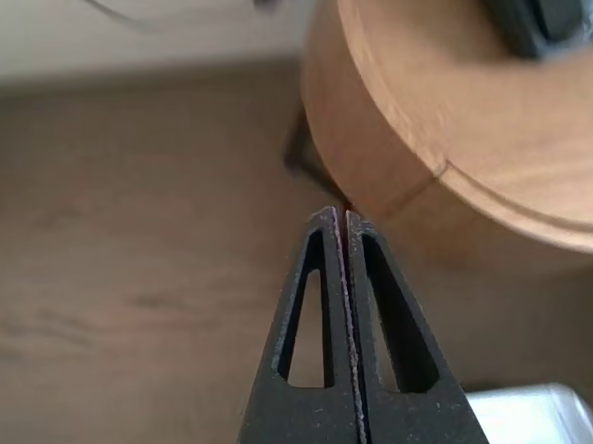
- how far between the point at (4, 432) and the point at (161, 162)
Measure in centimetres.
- The straight-line distance between the point at (4, 432) and the point at (161, 162) is 49.3 cm.
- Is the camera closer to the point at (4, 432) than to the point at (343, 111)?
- No.
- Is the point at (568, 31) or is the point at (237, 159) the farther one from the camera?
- Of the point at (568, 31) and the point at (237, 159), the one farther from the camera is the point at (237, 159).
